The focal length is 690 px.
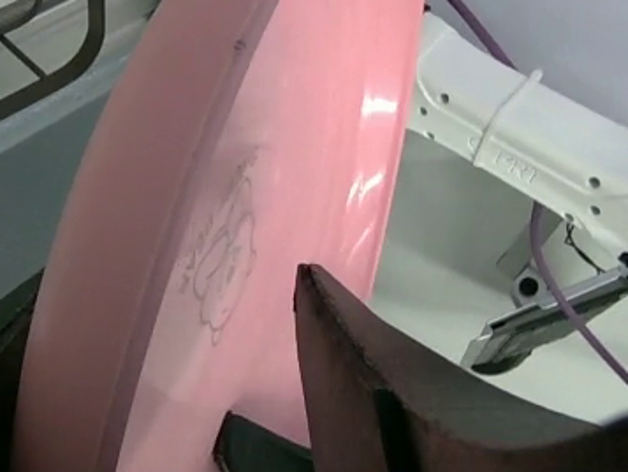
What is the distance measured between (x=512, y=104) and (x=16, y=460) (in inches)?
15.87

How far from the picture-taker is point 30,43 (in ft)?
1.31

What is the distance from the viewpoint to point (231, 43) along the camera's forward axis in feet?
0.27

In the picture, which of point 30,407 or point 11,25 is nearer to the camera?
point 30,407

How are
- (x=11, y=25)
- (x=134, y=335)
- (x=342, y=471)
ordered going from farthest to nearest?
(x=11, y=25) → (x=342, y=471) → (x=134, y=335)

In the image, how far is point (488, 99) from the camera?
0.44 m

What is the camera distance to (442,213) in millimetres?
966

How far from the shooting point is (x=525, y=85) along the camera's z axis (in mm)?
446

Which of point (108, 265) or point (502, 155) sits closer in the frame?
point (108, 265)

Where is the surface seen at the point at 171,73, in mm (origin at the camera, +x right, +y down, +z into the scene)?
(-18, -20, 84)

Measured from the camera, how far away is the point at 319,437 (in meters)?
0.11

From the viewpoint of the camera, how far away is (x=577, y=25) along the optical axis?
0.72m

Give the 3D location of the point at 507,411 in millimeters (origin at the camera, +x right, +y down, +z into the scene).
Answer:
(19, 18, 75)

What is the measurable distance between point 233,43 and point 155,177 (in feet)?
0.06

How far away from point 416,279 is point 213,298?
2.624 ft

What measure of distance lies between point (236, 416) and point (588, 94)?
0.67m

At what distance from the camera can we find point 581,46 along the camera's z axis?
2.413ft

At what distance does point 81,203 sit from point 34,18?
364 mm

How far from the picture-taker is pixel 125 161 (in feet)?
0.26

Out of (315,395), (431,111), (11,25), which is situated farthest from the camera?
(431,111)

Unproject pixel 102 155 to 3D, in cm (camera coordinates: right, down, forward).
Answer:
(-2.6, -1.0, 8.2)

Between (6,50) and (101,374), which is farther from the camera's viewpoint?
(6,50)

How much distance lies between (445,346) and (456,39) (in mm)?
551
